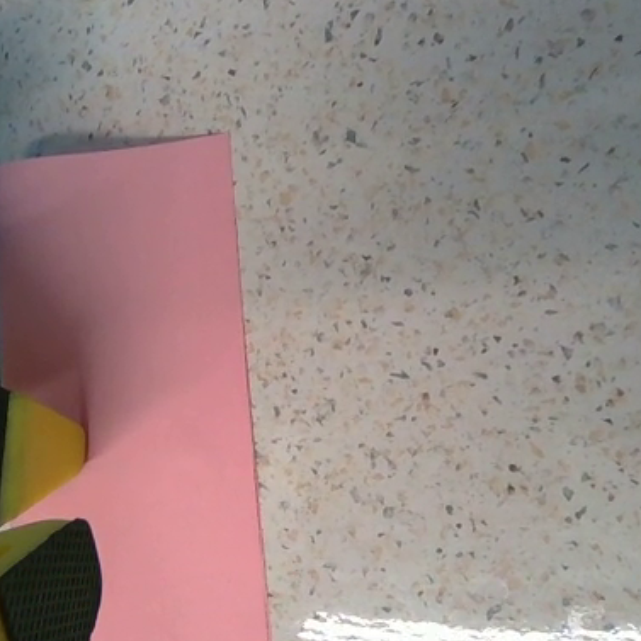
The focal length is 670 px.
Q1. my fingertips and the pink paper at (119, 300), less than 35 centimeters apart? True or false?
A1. true

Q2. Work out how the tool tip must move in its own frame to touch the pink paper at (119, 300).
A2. 8.6 centimeters left; 2.7 centimeters down; 13.7 centimeters forward

